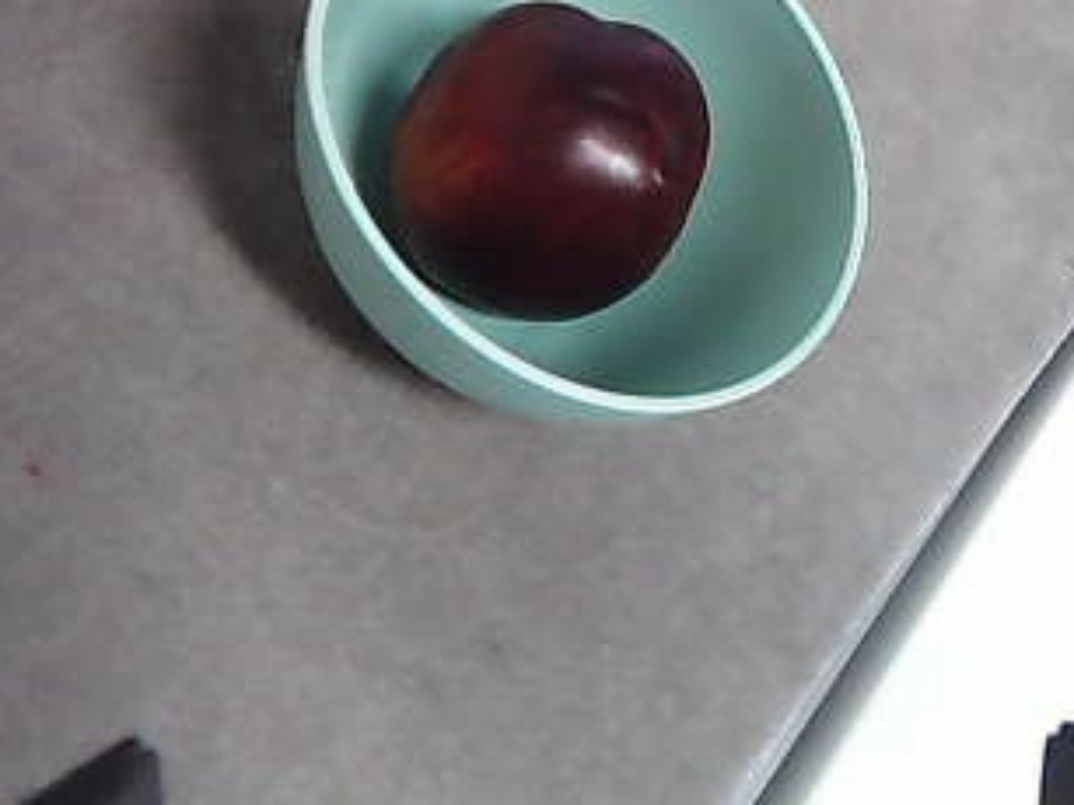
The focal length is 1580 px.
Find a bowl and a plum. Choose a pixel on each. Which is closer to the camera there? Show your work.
Bowl: pixel (774, 302), depth ≈ 32.9 cm
Plum: pixel (550, 159), depth ≈ 29.7 cm
Compare the depths: 29.7 < 32.9
Closer to the camera: plum
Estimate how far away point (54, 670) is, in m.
0.282
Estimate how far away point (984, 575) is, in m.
0.384
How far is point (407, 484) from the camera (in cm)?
32.4
